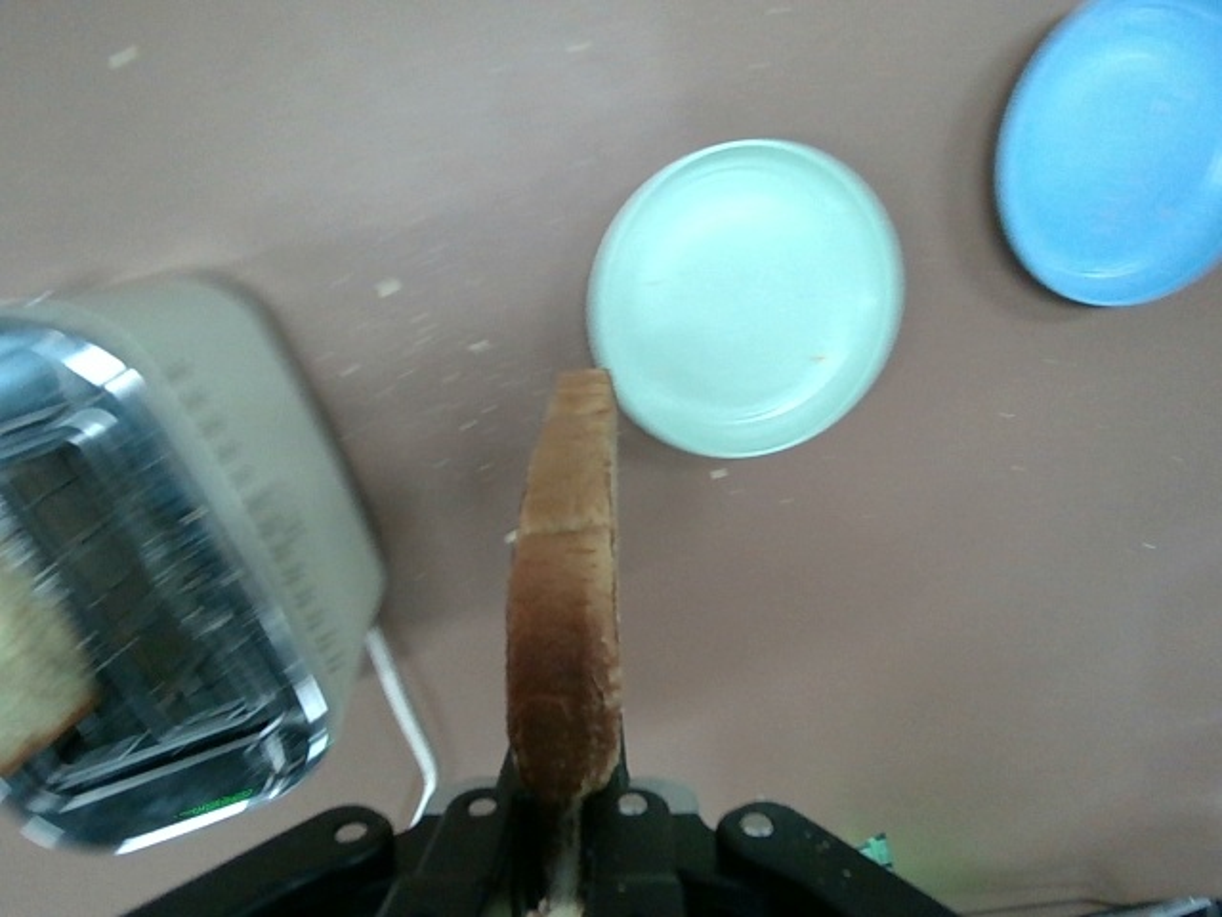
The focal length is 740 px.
To fit around the slice, the fingers should spread 0.02 meters.
From the viewpoint of this photo, the slice is 0.12 meters away.
